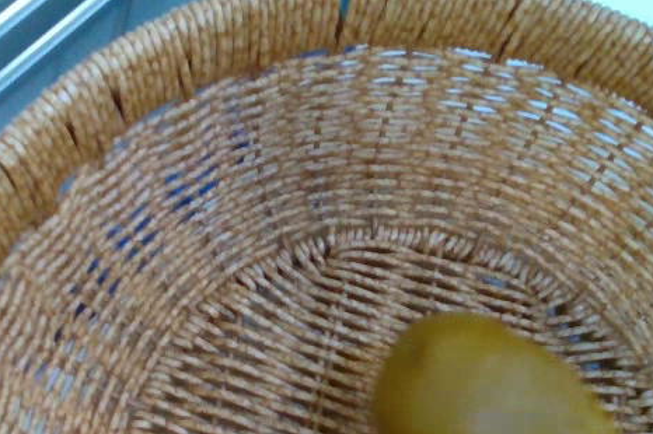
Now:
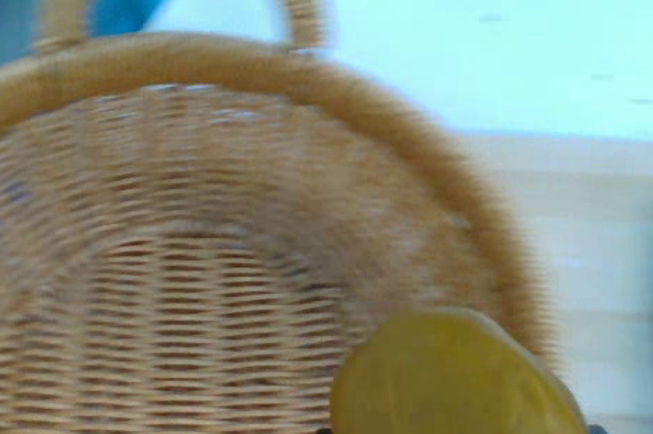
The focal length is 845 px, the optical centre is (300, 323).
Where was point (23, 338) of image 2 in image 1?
[218, 339]
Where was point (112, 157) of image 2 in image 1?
[380, 135]
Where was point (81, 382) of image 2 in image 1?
[278, 414]
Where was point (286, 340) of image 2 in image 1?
hidden
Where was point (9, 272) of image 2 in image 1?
[218, 251]
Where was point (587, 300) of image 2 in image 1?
out of view
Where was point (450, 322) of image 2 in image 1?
moved
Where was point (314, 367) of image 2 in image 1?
out of view
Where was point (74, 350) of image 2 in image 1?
[277, 370]
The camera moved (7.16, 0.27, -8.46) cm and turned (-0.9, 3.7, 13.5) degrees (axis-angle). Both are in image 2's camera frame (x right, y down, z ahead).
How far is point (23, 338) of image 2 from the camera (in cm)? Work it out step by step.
Match in image 1: (218, 339)
Lens distortion: small
Corrected for the turn = (218, 339) rotated by (0.9, -3.7, -13.5) degrees = (168, 351)
Disparity in x = 168 - 23 = 145 px
Pixels from centre = 168 - 300 = -132 px
Depth = (focal length * move right - pixels from centre * move ahead) / disparity = (845 * 7.16 - (-132) * (-8.46)) / 145 = (6050.2 - 1116.72) / 145 = 4933.48 / 145 = 34.0 cm
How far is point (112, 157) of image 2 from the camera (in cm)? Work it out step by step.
Match in image 1: (380, 135)
Lens distortion: small
Corrected for the turn = (380, 135) rotated by (0.9, -3.7, -13.5) degrees = (278, 114)
Disparity in x = 278 - 112 = 166 px
Pixels from centre = 278 - 300 = -22 px
Depth = (focal length * move right - pixels from centre * move ahead) / disparity = (845 * 7.16 - (-22) * (-8.46)) / 166 = (6050.2 - 186.12) / 166 = 5864.08 / 166 = 35.3 cm
